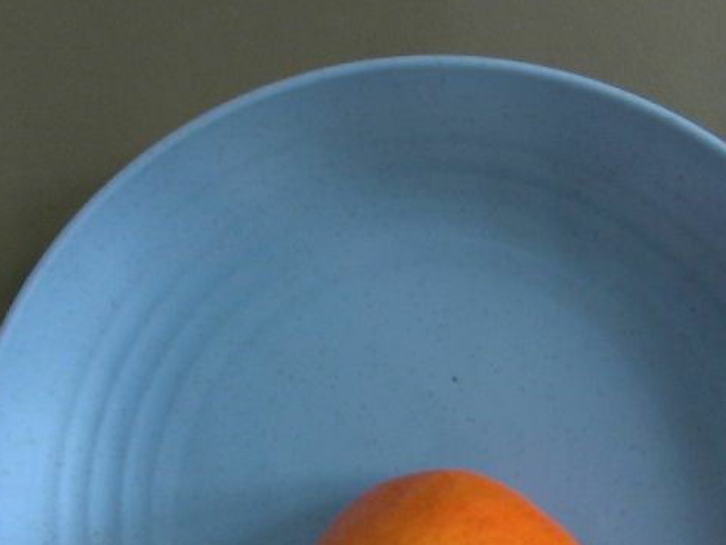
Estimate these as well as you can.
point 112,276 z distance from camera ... 179 millimeters
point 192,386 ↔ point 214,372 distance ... 7 millimeters
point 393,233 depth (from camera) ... 184 millimeters
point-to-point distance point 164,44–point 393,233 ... 88 millimeters
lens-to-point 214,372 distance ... 190 millimeters
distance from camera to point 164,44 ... 207 millimeters
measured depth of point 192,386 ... 190 millimeters
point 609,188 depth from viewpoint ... 169 millimeters
